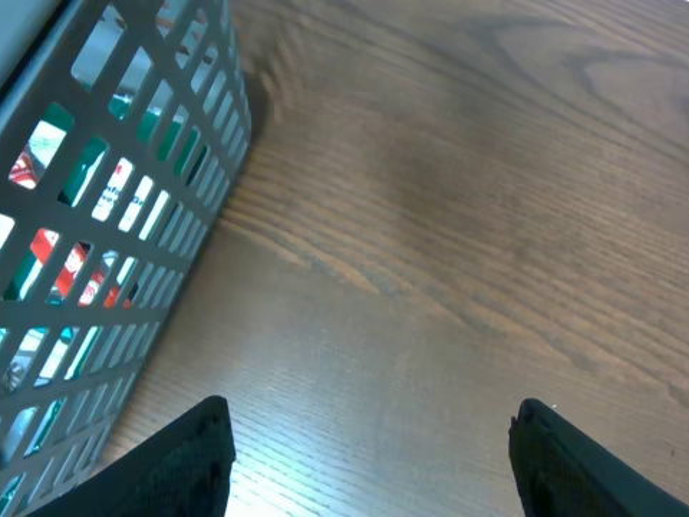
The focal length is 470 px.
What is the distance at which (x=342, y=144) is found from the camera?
0.392 m

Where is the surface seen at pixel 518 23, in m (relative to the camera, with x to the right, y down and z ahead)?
(0.156, -0.210, 0.407)

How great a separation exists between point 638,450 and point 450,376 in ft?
0.512

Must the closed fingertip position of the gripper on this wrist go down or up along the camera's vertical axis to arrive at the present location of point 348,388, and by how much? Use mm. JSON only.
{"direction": "down", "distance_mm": 66}

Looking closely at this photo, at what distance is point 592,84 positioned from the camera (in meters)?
0.396

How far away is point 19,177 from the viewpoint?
14.4 centimetres

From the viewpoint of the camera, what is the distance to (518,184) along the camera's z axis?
0.383m

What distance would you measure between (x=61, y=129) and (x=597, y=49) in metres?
0.428

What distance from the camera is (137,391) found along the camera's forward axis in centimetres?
36.3

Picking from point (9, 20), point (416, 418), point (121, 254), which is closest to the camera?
point (9, 20)

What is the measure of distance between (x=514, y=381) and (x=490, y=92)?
0.243 metres

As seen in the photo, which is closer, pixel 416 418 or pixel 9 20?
pixel 9 20

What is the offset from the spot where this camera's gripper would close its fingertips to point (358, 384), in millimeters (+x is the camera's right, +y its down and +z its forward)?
(7, 63, 264)

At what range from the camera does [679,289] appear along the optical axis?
1.197 ft

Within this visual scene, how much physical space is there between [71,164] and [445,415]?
0.982ft

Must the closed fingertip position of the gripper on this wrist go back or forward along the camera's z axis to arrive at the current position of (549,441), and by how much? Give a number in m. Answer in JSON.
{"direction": "back", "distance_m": 0.020}

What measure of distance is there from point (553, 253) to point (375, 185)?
156mm

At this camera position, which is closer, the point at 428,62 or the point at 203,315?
the point at 203,315

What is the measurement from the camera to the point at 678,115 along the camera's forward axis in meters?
0.389

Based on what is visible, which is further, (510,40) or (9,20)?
(510,40)

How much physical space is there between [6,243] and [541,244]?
349 millimetres

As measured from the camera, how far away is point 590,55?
0.400 metres

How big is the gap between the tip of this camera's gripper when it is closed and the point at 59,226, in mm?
133

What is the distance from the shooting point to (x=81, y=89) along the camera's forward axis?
147 mm

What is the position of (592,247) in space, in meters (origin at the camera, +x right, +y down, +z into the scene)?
(0.204, -0.009, 0.372)

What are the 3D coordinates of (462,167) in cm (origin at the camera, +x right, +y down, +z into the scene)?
(9.9, -7.6, 38.6)

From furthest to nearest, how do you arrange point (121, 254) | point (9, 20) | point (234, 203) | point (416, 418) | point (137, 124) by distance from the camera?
1. point (234, 203)
2. point (416, 418)
3. point (121, 254)
4. point (137, 124)
5. point (9, 20)
